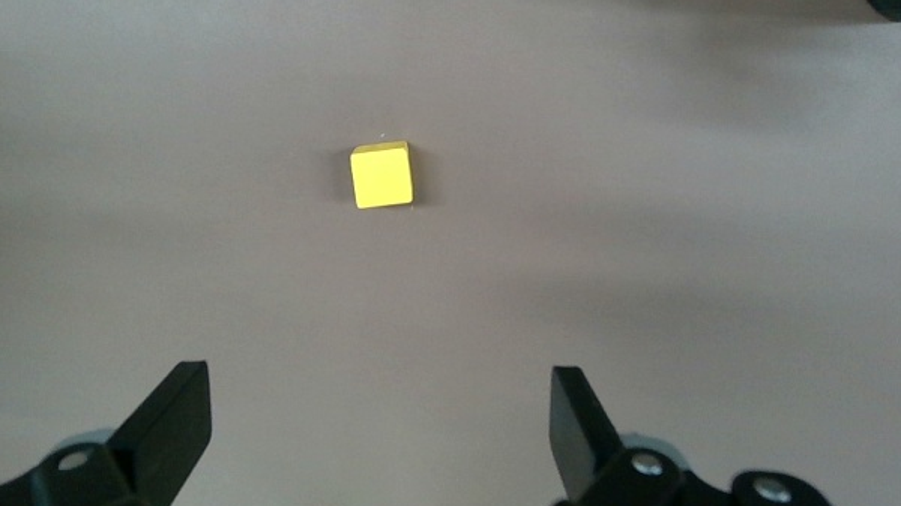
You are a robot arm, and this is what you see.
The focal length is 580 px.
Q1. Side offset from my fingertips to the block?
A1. 2.1 cm left.

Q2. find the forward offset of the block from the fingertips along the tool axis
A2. About 35.0 cm.

